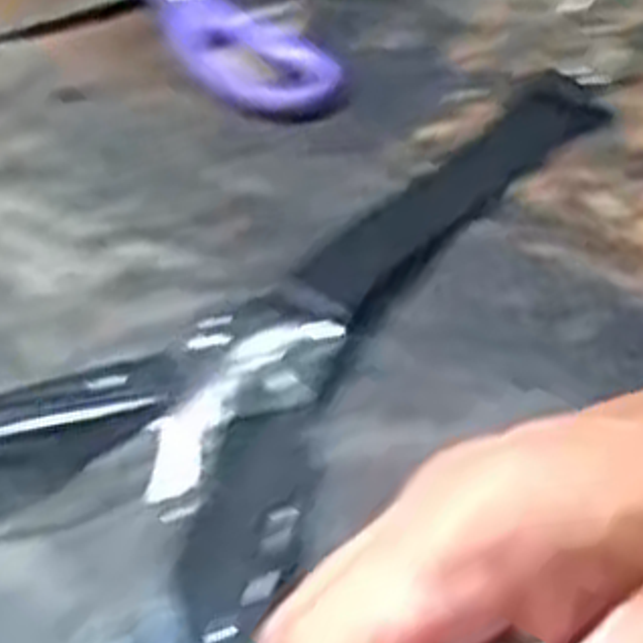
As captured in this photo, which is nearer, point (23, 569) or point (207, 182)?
point (23, 569)

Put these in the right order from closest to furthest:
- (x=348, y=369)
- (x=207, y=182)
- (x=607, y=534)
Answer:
1. (x=607, y=534)
2. (x=348, y=369)
3. (x=207, y=182)

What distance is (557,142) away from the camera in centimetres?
54.3

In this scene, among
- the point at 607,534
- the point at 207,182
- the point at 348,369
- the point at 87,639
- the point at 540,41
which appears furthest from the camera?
the point at 540,41

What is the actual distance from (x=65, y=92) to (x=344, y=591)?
33.8cm

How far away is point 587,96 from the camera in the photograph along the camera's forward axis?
0.55 metres

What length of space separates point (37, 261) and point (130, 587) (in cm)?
13.3

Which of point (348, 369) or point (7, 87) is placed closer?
point (348, 369)

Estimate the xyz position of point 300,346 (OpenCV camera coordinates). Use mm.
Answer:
(-6, 7, 467)

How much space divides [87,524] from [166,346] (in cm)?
6.3

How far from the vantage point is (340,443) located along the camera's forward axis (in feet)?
1.49

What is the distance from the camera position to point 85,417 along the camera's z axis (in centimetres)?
45.9

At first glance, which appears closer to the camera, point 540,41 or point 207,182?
point 207,182

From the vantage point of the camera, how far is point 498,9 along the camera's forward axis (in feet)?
1.99

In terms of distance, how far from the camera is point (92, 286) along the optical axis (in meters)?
0.50

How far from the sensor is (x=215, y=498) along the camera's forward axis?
1.445ft

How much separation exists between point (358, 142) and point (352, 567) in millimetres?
293

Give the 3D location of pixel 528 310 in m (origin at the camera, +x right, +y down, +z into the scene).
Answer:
(0.065, -0.003, 0.490)

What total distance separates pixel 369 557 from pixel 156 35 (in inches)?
13.67

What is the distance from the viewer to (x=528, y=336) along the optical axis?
0.48m

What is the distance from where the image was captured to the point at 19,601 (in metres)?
0.42

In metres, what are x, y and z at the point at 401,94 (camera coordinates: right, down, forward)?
(0.029, -0.081, 0.562)

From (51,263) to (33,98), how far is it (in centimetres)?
8.0
